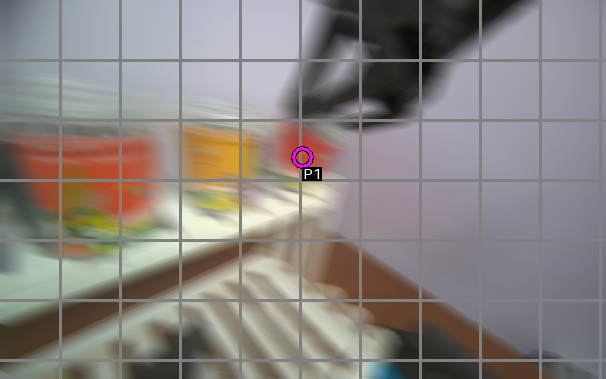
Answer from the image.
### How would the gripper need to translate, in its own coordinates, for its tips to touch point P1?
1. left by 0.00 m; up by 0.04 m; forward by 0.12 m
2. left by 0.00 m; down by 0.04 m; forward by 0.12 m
1

